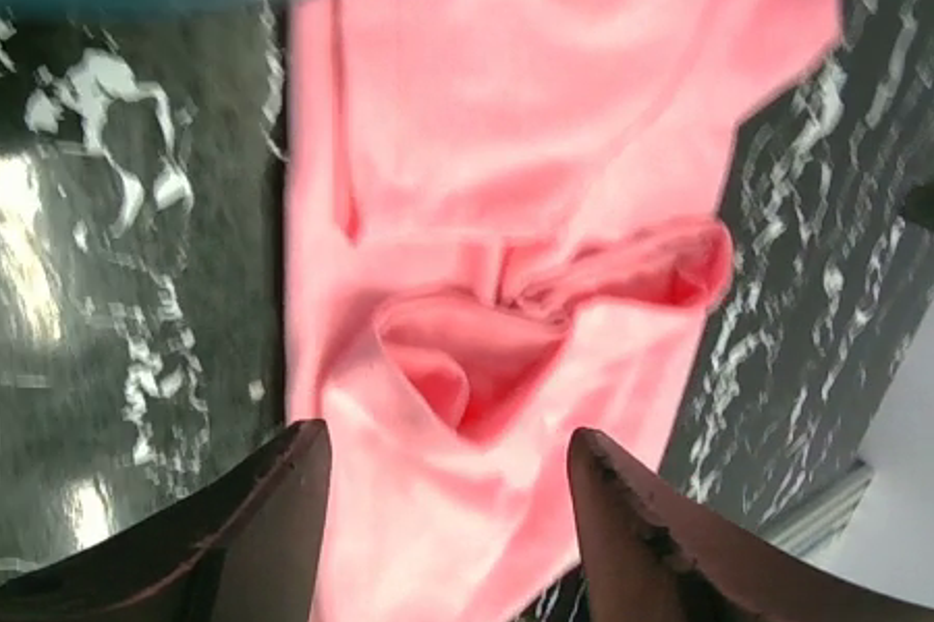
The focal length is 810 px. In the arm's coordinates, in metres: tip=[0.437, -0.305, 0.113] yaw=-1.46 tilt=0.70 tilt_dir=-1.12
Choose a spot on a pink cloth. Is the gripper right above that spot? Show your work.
Pink cloth: at (524, 96)
Spot straight below the gripper: (217, 227)
Offset right in the image ≈ 0.090 m
Offset up in the image ≈ 0.020 m
Image right, in the arm's axes = (cos(yaw), sin(yaw)) = (cos(-1.46), sin(-1.46)) = (0.111, -0.994)
Image up, in the arm's axes = (-sin(yaw), cos(yaw)) = (0.994, 0.111)
Move = offset right × image right + offset up × image up = 0.090 × (0.111, -0.994) + 0.020 × (0.994, 0.111) = (0.030, -0.087) m
Goal = tip + move = (0.437, -0.305) + (0.030, -0.087) = (0.467, -0.392) m
Length of the move = √(0.030² + (-0.087)²) = 0.092 m
Lined up (within 0.02 m)? 0.092 ≥ 0.02, so no
